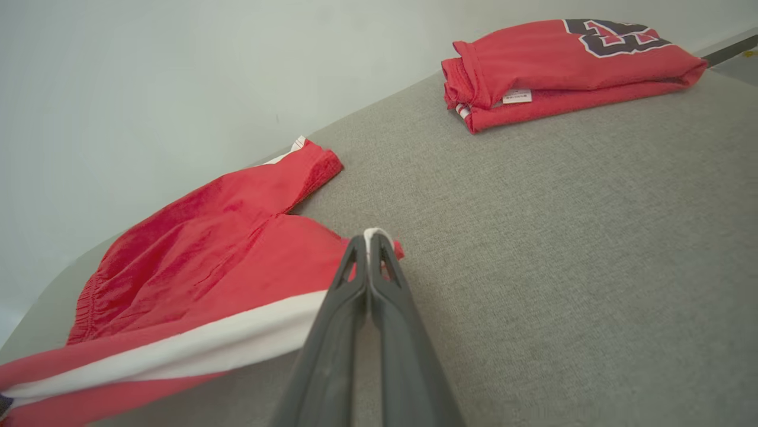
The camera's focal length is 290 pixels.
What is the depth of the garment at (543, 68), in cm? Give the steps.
Physical size ≈ 20.1 cm
Opposite edges: (445, 90), (670, 42)
Apparent size = √((670 − 445)² + (90 − 42)²) = 230 px
Depth = focal length × physical size / apparent size = 290 × 20.1 / 230 = 25.3 cm
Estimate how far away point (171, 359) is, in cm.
13.8
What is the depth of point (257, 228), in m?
0.281
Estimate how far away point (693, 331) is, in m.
0.132
